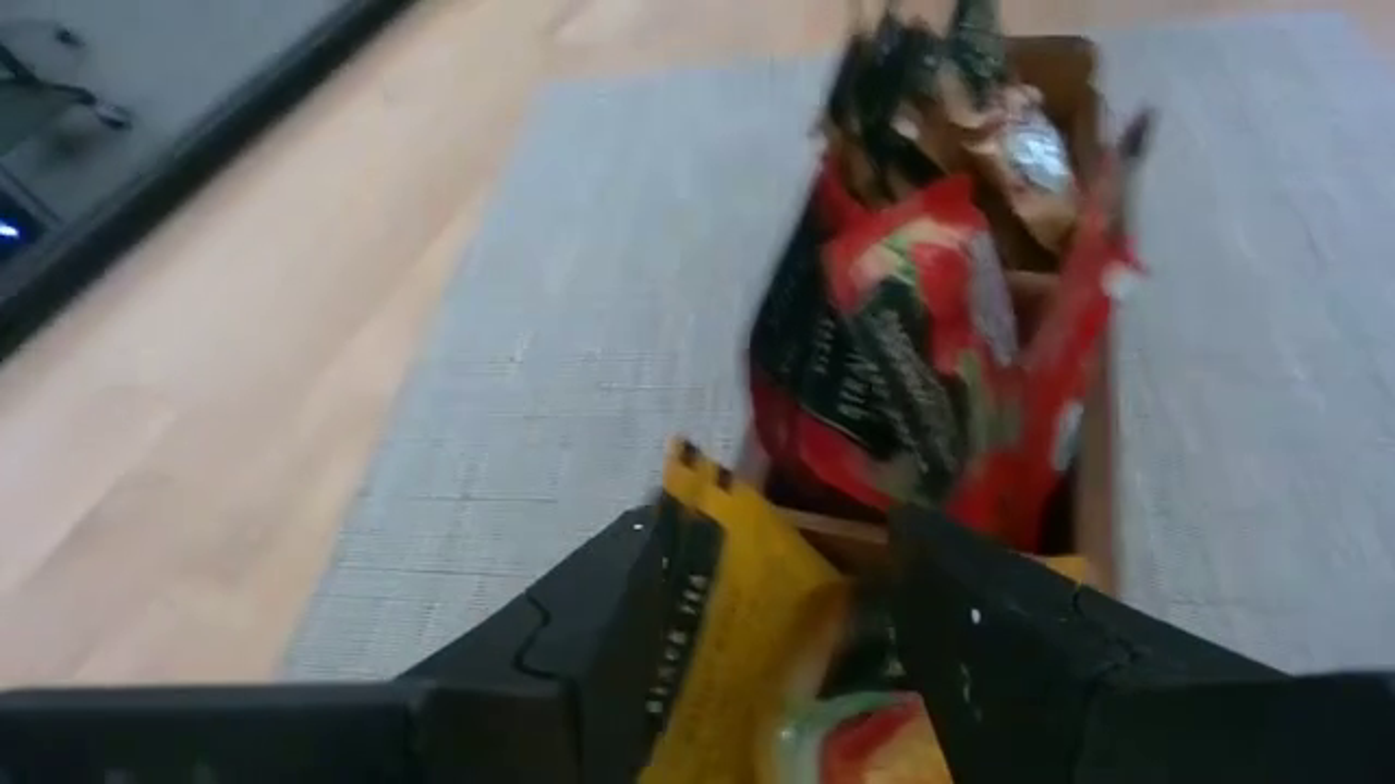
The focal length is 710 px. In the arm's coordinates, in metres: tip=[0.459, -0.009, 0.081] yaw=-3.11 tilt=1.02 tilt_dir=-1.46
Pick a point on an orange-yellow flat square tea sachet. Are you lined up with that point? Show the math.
Orange-yellow flat square tea sachet: pixel (731, 632)
Spot straight below the gripper: (774, 573)
Error right in the image ≈ -0.008 m
Error up in the image ≈ -0.010 m
Image right, in the arm's axes = (cos(yaw), sin(yaw)) = (cos(-3.11), sin(-3.11)) = (-1.000, -0.032)
Image up, in the arm's axes = (-sin(yaw), cos(yaw)) = (0.032, -1.000)
Move = error right × image right + error up × image up = -0.008 × (-1.000, -0.032) + (-0.010) × (0.032, -1.000) = (0.008, 0.010) m
New position = tip + move = (0.459, -0.009) + (0.008, 0.010) = (0.467, 0.001) m
Distance to move = √(0.008² + 0.010²) = 0.013 m
Lined up (within 0.02 m)? 0.013 < 0.02, so yes
